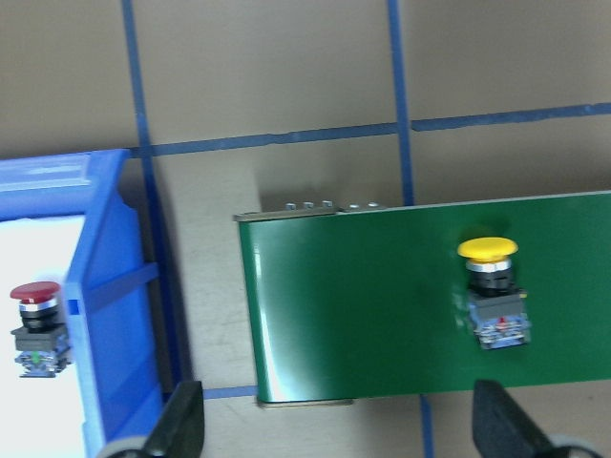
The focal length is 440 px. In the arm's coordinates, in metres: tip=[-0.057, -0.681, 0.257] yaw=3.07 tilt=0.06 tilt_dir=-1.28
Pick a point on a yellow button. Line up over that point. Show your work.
Yellow button: pixel (482, 250)
Spot straight below the gripper: (331, 289)
Error right in the image ≈ 0.113 m
Error up in the image ≈ 0.031 m
Image right, in the arm's axes = (cos(yaw), sin(yaw)) = (cos(3.07), sin(3.07)) = (-0.997, 0.072)
Image up, in the arm's axes = (-sin(yaw), cos(yaw)) = (-0.072, -0.997)
Move = error right × image right + error up × image up = 0.113 × (-0.997, 0.072) + 0.031 × (-0.072, -0.997) = (-0.115, -0.023) m
Goal = tip + move = (-0.057, -0.681) + (-0.115, -0.023) = (-0.172, -0.704) m
Length of the move = √((-0.115)² + (-0.023)²) = 0.117 m
Lined up before moving (within 0.02 m)? 0.117 ≥ 0.02, so no
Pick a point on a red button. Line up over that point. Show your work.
Red button: pixel (39, 291)
Spot straight below the gripper: (331, 289)
Error right in the image ≈ -0.242 m
Error up in the image ≈ 0.001 m
Image right, in the arm's axes = (cos(yaw), sin(yaw)) = (cos(3.07), sin(3.07)) = (-0.997, 0.072)
Image up, in the arm's axes = (-sin(yaw), cos(yaw)) = (-0.072, -0.997)
Move = error right × image right + error up × image up = -0.242 × (-0.997, 0.072) + 0.001 × (-0.072, -0.997) = (0.241, -0.018) m
Goal = tip + move = (-0.057, -0.681) + (0.241, -0.018) = (0.184, -0.699) m
Length of the move = √(0.241² + (-0.018)²) = 0.242 m
Lined up before moving (within 0.02 m)? 0.242 ≥ 0.02, so no
